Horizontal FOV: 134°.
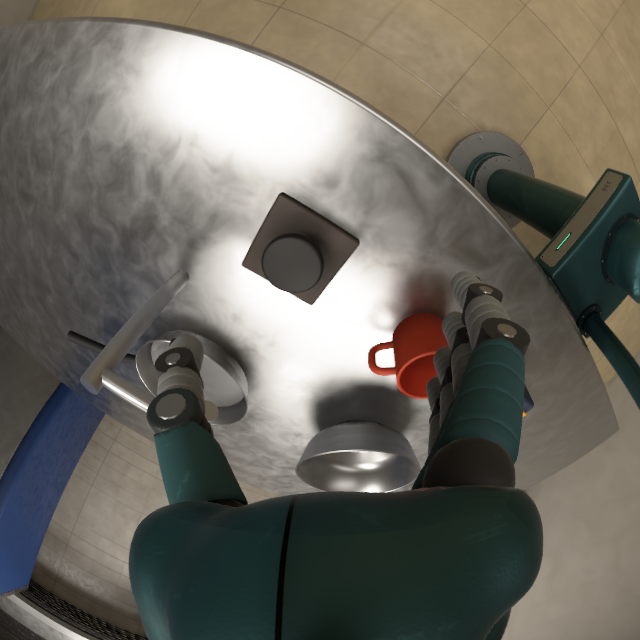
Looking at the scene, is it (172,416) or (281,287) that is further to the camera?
(281,287)

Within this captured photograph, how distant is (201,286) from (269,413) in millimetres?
312

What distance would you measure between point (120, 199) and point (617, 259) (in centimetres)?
88.4

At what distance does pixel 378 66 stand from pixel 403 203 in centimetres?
99.9

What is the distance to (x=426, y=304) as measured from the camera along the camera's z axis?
14.22 inches

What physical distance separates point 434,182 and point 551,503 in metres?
3.173

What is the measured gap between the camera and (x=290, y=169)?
0.275m

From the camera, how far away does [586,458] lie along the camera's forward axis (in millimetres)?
1490

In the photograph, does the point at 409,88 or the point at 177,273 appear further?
the point at 409,88

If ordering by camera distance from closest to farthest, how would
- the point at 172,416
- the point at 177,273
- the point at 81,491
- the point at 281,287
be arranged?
the point at 172,416, the point at 281,287, the point at 177,273, the point at 81,491

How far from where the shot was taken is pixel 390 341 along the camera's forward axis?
384 mm

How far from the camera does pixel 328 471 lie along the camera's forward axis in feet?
1.952

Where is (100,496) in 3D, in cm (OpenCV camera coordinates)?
(-219.3, 176.4, 170.7)

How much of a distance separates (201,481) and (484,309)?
0.109 meters

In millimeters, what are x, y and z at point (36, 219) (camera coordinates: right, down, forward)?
(-576, -204, 315)

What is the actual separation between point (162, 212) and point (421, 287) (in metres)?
0.367

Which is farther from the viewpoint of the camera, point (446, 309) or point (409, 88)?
point (409, 88)

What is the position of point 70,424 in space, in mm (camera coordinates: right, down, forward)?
(-1485, 622, 1069)

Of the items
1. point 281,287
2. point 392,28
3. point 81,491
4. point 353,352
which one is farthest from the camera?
point 81,491

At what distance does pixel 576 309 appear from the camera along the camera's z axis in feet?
1.399

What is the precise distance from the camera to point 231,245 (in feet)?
1.107

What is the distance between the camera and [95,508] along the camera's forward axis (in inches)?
62.50

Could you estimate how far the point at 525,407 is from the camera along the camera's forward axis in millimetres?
363
